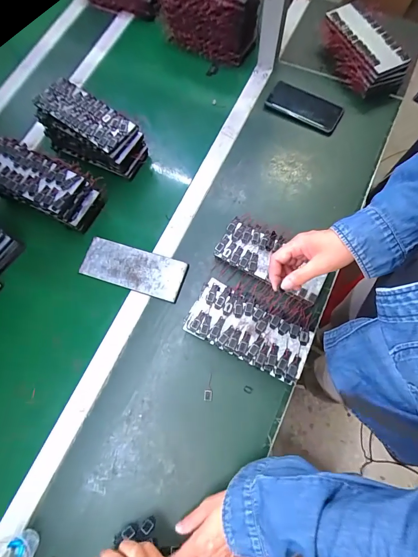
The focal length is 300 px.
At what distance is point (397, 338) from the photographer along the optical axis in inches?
10.47

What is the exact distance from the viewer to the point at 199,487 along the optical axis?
1.574ft

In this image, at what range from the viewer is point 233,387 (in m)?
0.52

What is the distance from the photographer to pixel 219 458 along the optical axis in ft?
1.61

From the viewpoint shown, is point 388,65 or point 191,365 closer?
point 191,365

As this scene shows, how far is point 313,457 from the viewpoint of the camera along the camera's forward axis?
3.569ft

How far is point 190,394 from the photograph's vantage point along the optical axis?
52.1 cm

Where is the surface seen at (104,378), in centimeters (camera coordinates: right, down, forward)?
(-18.4, 17.7, 53.5)

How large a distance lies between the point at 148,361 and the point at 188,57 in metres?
0.80

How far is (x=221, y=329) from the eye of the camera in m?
0.51

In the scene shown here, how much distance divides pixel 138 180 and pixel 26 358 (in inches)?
16.03

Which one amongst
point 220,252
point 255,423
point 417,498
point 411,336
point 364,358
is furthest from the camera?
point 220,252

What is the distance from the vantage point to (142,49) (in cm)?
78.8

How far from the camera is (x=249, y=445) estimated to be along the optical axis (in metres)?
0.49

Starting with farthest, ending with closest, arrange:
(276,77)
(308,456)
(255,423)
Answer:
(308,456) > (276,77) > (255,423)

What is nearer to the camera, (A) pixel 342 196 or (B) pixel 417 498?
(B) pixel 417 498

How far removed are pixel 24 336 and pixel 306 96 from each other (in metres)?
0.77

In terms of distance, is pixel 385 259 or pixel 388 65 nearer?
pixel 385 259

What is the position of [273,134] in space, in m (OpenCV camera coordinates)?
(0.143, -0.320, 0.676)

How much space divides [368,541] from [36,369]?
0.51m

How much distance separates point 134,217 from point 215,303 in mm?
311

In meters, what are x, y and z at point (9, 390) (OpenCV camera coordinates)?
(-0.325, 0.182, 0.495)

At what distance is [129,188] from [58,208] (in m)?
0.18
